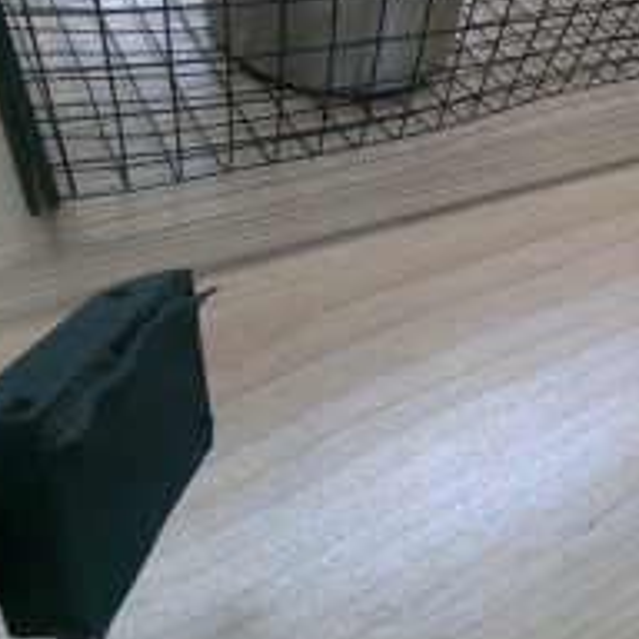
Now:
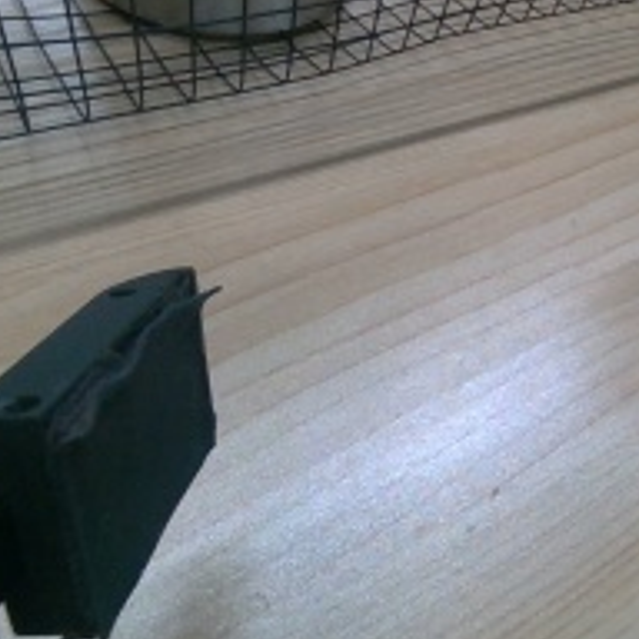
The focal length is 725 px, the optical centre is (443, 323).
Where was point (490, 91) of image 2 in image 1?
[581, 149]
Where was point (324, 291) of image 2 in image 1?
[434, 332]
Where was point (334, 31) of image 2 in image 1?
[440, 92]
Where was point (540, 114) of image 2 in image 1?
[628, 172]
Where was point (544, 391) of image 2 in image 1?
[634, 433]
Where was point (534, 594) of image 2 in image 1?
[627, 620]
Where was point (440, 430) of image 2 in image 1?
[541, 465]
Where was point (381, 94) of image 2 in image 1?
[481, 150]
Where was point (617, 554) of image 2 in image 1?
out of view
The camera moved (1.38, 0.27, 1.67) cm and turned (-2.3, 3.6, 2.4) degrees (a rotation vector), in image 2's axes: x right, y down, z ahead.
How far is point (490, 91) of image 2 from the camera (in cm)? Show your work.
In image 1: (581, 149)
Lens distortion: small
Corrected for the turn = (581, 149) rotated by (2.3, -3.6, -2.4) degrees = (528, 115)
Parallax in x = 528 - 490 = 38 px
Pixels from centre = 528 - 443 = 85 px
Depth = (focal length * move right - pixels from centre * move ahead) / parallax = (725 * 1.38 - 85 * 1.67) / 38 = (1000.5 - 141.95) / 38 = 858.55 / 38 = 22.6 cm
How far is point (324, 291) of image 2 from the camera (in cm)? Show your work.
In image 1: (434, 332)
Lens distortion: small
Corrected for the turn = (434, 332) rotated by (2.3, -3.6, -2.4) degrees = (388, 304)
Parallax in x = 388 - 324 = 64 px
Pixels from centre = 388 - 443 = -55 px
Depth = (focal length * move right - pixels from centre * move ahead) / parallax = (725 * 1.38 - (-55) * 1.67) / 64 = (1000.5 - (-91.85)) / 64 = 1092.35 / 64 = 17.1 cm
